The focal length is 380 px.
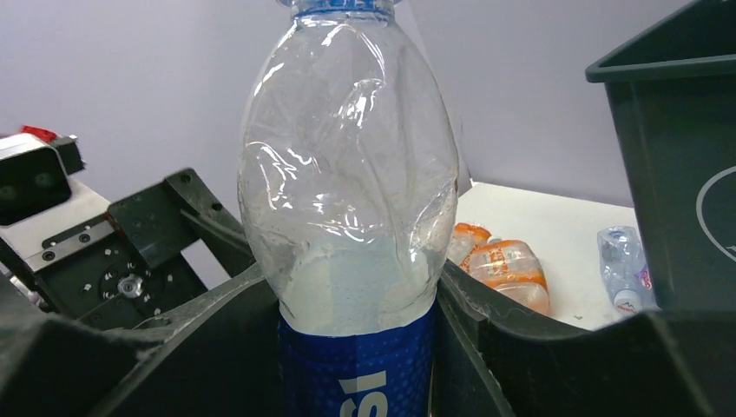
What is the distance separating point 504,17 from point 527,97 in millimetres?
159

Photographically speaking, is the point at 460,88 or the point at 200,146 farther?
the point at 460,88

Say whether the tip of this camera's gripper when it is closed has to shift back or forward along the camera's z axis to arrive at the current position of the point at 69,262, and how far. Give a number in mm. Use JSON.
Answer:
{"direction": "forward", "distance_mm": 69}

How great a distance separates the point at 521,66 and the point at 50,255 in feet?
2.524

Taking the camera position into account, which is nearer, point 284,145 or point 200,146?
point 284,145

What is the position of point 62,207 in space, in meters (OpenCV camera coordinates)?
(-0.183, 0.000, 0.225)

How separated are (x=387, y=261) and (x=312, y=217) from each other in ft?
0.064

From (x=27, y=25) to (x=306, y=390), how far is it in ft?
2.460

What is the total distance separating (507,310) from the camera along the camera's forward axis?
0.275 ft

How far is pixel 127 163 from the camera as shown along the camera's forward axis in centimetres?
65.0

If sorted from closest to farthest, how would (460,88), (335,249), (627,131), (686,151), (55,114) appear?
1. (335,249)
2. (686,151)
3. (627,131)
4. (55,114)
5. (460,88)

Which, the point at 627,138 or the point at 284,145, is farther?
the point at 627,138

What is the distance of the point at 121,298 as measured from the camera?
0.750 ft

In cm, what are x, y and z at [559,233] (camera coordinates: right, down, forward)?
(36.7, 4.8, 70.9)

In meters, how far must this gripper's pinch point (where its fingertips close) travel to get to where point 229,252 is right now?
0.130

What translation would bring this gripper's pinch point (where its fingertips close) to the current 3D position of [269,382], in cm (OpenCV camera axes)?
(-2.2, 2.7, -5.3)

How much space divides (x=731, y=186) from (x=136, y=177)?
31.47 inches

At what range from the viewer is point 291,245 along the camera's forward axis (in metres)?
0.085

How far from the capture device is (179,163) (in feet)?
2.266

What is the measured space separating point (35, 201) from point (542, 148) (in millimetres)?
817

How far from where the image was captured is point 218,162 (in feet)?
2.376

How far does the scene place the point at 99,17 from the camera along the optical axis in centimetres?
59.6

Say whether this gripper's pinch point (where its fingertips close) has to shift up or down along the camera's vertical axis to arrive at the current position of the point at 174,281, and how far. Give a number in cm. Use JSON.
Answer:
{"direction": "down", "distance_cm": 3.1}

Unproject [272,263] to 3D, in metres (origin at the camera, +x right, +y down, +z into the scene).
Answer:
(-0.022, 0.013, 0.088)

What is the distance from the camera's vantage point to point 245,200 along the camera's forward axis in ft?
0.293

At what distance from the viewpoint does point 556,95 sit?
0.701m

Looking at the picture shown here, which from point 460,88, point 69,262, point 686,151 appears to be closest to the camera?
point 69,262
